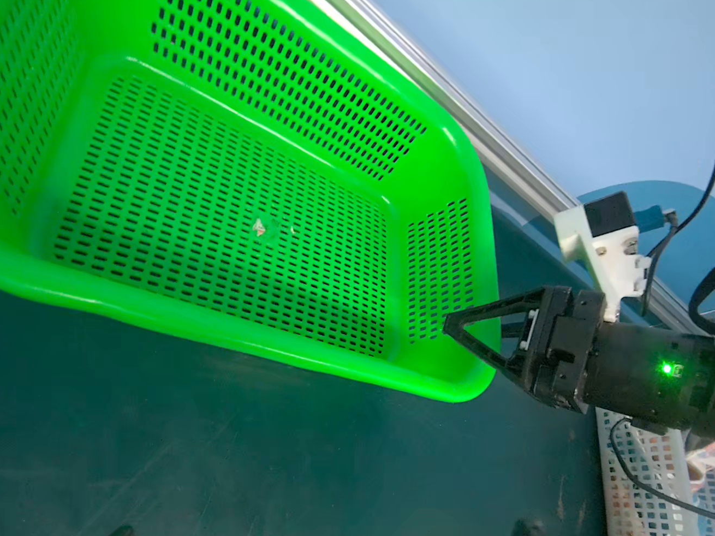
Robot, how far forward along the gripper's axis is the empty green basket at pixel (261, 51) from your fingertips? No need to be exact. 291 millimetres
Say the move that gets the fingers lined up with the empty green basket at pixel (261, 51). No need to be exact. Left 47 millimetres, up 132 millimetres
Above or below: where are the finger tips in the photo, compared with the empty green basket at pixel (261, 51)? Below
